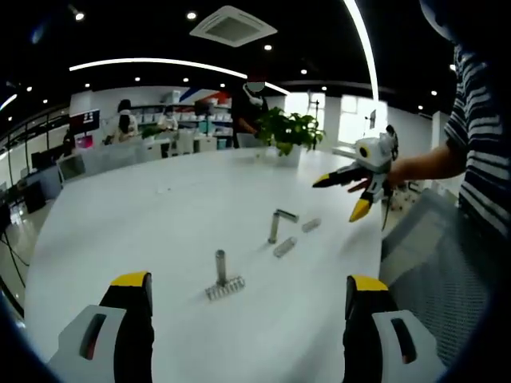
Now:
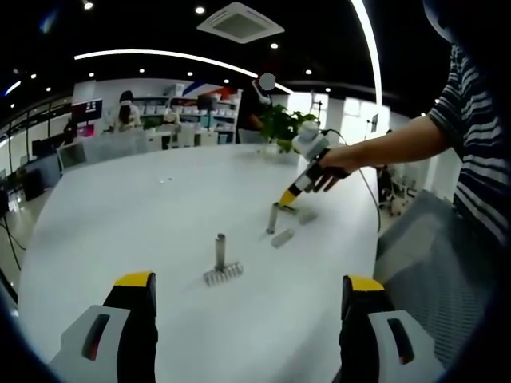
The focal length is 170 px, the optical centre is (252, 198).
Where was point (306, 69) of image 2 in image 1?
[301, 68]
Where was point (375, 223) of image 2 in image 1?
[379, 226]
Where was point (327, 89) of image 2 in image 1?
[324, 88]
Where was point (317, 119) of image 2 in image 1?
[315, 119]
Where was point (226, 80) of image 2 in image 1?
[222, 85]
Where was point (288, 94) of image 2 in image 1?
[285, 95]
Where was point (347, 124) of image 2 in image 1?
[345, 122]
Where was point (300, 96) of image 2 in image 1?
[297, 97]
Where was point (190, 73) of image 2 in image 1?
[186, 79]
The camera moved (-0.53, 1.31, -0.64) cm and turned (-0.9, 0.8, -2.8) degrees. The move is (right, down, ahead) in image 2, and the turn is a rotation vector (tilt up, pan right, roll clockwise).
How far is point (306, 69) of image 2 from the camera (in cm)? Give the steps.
Match in image 1: (301, 68)
Lens distortion: too large to triangulate
Depth ≈ 333.3 cm
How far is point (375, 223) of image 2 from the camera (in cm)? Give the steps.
Match in image 1: (379, 226)
Lens distortion: too large to triangulate
Depth ≈ 37.6 cm
